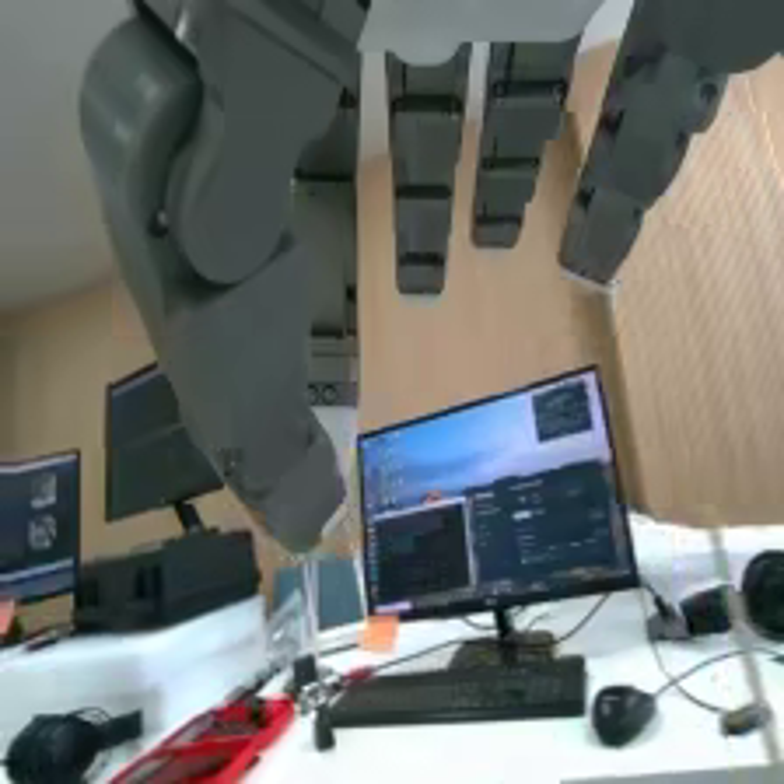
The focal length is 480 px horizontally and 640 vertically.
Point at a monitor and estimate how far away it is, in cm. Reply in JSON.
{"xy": [512, 498], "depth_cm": 95.5}
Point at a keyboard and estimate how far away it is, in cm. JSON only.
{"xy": [558, 687], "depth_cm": 72.4}
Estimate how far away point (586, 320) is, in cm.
262.0
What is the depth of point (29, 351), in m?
3.743
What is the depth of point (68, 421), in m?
3.559
